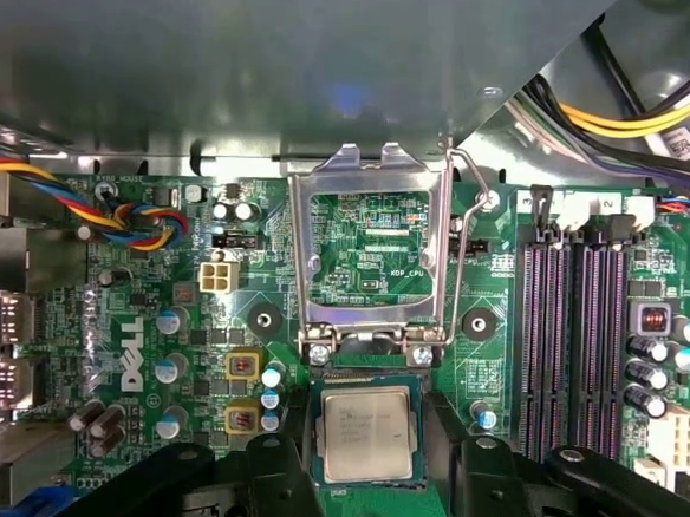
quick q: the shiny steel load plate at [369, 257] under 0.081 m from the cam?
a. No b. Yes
a.
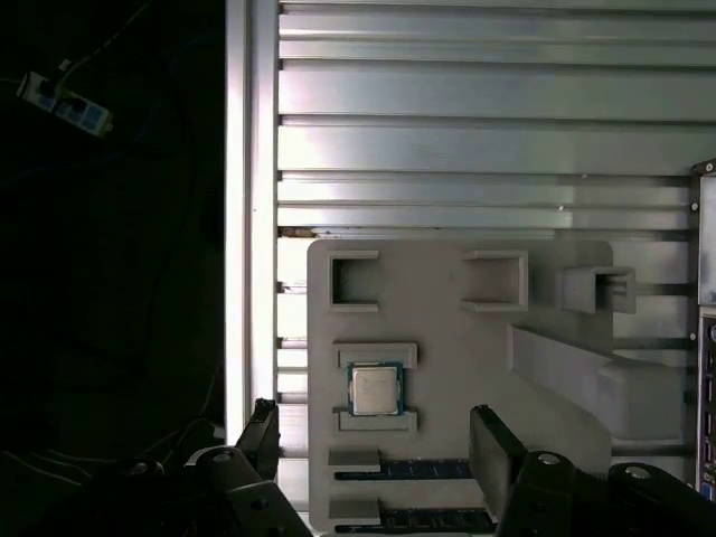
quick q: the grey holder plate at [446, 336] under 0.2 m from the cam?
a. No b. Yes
a.
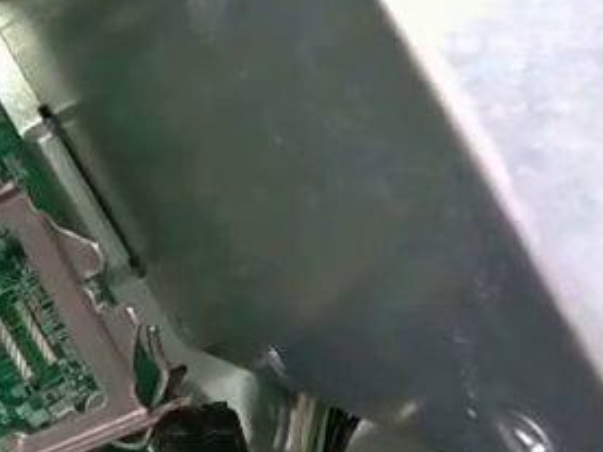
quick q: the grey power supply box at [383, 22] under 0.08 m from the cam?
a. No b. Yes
b.
